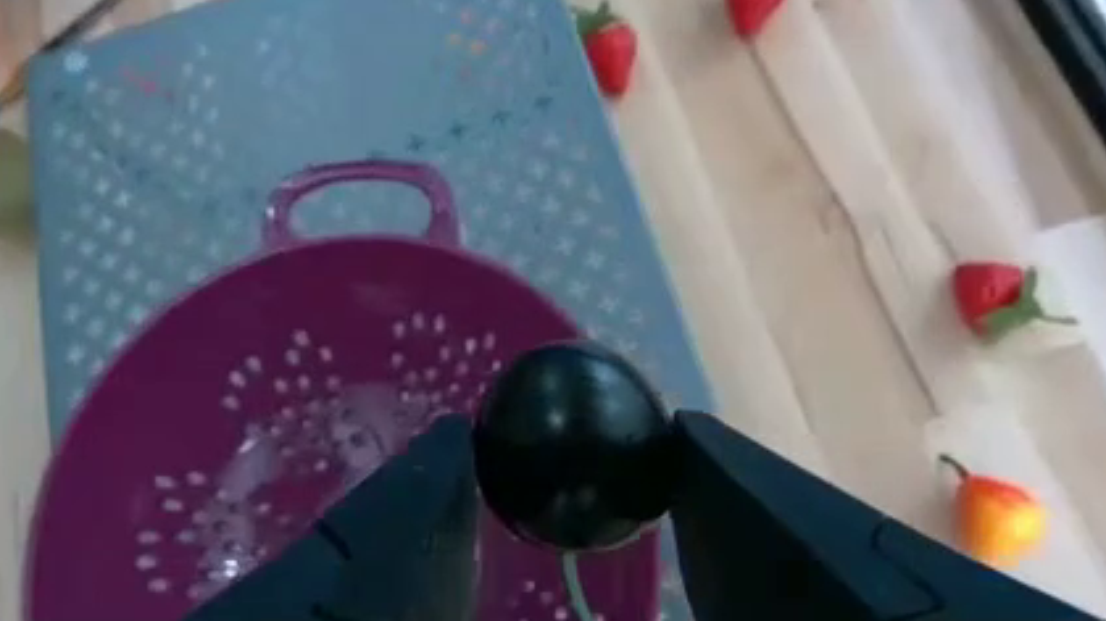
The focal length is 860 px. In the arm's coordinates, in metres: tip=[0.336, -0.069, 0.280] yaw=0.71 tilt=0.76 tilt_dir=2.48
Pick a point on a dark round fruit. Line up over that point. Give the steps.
Dark round fruit: pixel (570, 448)
Going straight down, the gripper lands at: (593, 462)
Error right in the picture ≈ -0.001 m
Error up in the picture ≈ 0.000 m
Picture right, in the arm's axes = (cos(yaw), sin(yaw)) = (cos(0.71), sin(0.71)) = (0.758, 0.652)
Picture up, in the arm's axes = (-sin(yaw), cos(yaw)) = (-0.652, 0.758)
Move = error right × picture right + error up × picture up = -0.001 × (0.758, 0.652) + 0.000 × (-0.652, 0.758) = (-0.001, -0.001) m
Target = tip + move = (0.336, -0.069) + (-0.001, -0.001) = (0.335, -0.070) m
Length of the move = √((-0.001)² + (-0.001)²) = 0.001 m
Already lined up (within 0.02 m)? 0.001 < 0.02, so yes
